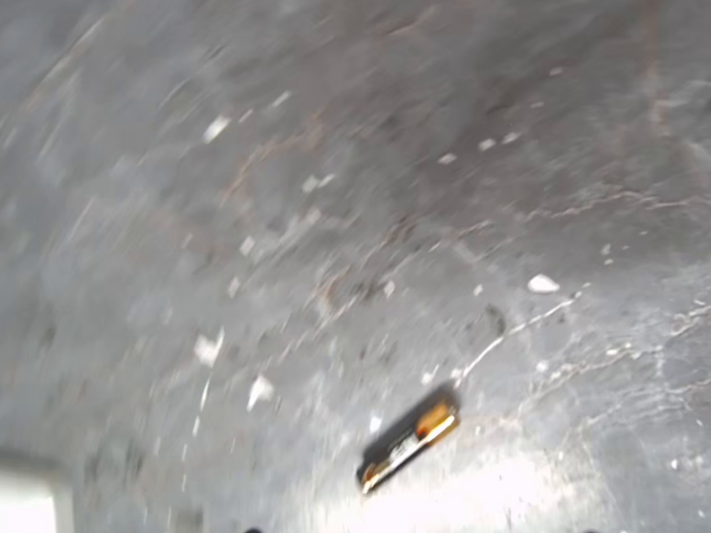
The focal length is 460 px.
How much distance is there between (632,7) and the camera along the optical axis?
5.07 inches

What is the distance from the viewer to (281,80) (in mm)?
162

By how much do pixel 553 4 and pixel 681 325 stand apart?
10.4cm

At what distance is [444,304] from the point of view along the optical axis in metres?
0.156

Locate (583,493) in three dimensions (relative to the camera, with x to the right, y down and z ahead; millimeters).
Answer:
(83, 77, 150)

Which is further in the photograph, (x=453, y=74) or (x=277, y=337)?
(x=277, y=337)

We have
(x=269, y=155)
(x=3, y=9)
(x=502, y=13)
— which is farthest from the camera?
(x=3, y=9)

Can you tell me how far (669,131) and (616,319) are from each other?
0.058m

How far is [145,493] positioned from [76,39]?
0.165 meters

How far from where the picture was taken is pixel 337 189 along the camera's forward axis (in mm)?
162

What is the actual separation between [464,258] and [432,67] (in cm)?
5.9

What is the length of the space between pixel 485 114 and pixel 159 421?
0.545 ft

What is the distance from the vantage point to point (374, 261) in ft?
0.529

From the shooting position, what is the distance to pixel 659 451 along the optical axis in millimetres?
141

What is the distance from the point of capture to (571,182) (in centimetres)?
13.9

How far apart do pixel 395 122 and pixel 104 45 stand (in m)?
0.106

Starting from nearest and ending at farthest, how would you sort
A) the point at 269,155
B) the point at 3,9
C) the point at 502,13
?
the point at 502,13 < the point at 269,155 < the point at 3,9

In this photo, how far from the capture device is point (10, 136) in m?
0.194

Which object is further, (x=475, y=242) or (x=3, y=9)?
(x=3, y=9)

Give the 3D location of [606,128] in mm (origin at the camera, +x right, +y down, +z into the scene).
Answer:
(79, -40, 134)

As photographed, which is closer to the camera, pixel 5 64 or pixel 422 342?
pixel 422 342

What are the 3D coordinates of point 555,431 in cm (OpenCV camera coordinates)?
(7.1, 5.5, 15.0)

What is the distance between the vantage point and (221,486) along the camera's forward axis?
7.53 inches
